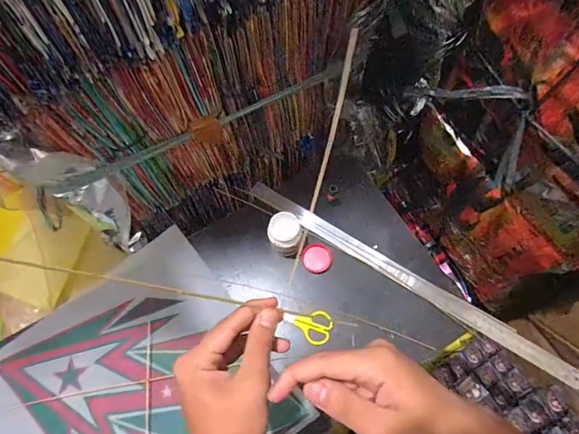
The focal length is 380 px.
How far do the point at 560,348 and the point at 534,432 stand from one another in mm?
225

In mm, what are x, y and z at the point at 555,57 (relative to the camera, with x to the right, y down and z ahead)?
(323, -193, 455)

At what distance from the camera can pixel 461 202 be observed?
0.803 m

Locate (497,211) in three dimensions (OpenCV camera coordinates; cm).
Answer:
(40.1, -1.1, 72.3)

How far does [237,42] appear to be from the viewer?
52.5 centimetres

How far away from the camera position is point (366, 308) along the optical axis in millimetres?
656

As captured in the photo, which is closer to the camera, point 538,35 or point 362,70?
point 538,35

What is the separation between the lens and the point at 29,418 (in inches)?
23.73

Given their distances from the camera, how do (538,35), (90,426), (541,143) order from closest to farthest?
(538,35), (541,143), (90,426)

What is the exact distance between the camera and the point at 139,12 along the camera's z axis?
0.414 meters

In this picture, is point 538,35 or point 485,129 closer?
point 538,35

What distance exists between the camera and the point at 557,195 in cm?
55.4

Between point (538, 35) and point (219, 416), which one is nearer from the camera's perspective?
point (219, 416)

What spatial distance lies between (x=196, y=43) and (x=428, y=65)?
1.746ft

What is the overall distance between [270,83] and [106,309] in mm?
484

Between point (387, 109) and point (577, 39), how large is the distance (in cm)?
57.1

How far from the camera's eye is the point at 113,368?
2.052ft

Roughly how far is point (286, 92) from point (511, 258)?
0.553 metres

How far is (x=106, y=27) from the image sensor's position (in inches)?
16.11

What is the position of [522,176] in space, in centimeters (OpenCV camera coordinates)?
(37.4, -6.5, 60.4)

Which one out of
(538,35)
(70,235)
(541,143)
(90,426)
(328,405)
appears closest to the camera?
(328,405)

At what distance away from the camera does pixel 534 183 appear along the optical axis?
582 mm

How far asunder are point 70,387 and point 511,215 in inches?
32.37
